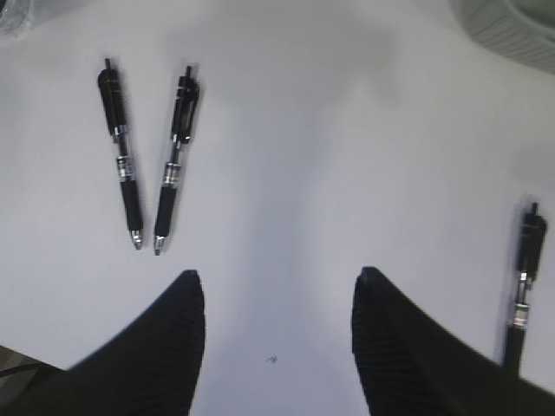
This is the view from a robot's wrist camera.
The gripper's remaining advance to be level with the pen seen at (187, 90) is 0.221 m.
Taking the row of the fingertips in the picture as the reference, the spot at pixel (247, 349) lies below it.
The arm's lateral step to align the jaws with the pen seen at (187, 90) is 0.061 m left.
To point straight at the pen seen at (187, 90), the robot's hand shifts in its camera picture up.
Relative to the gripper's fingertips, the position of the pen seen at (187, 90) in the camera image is higher.
